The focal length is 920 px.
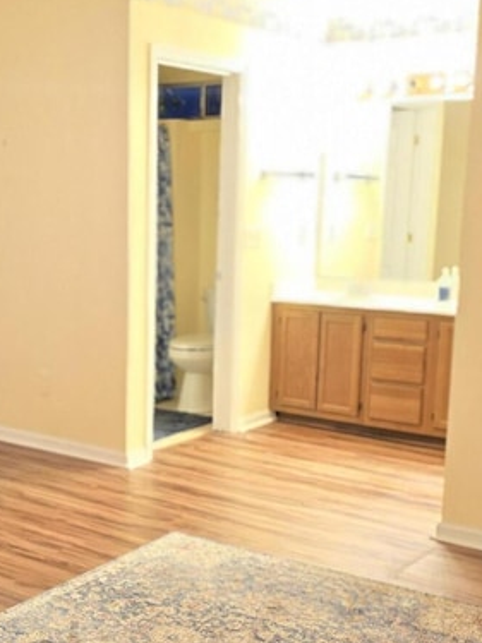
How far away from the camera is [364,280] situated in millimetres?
6334

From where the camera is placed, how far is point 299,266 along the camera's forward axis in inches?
251

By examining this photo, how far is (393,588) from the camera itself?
3508mm

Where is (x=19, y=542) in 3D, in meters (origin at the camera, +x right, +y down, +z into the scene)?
(-0.94, 0.94, 3.81)

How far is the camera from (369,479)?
16.4ft

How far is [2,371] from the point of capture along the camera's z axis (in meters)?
5.41

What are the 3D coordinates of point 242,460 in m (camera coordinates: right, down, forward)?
(0.00, 0.79, 5.25)

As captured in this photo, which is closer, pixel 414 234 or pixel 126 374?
pixel 126 374

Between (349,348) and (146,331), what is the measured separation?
150 centimetres

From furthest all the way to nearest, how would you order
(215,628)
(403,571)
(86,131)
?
(86,131) > (403,571) > (215,628)

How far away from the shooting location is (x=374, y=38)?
6.13m

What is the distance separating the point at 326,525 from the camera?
4.21 meters

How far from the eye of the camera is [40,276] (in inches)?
204

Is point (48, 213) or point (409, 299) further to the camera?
point (409, 299)

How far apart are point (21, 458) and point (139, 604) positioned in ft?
6.68

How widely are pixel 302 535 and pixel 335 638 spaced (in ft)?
3.26

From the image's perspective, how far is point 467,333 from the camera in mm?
3945

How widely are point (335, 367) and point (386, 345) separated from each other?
14.7 inches

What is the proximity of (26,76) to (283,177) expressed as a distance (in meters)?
1.84

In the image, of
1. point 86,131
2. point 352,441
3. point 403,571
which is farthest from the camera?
point 352,441

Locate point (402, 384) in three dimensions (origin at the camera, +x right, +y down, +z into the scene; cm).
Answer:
(96, 39, 576)

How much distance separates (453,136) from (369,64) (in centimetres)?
81

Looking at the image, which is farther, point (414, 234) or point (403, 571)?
point (414, 234)
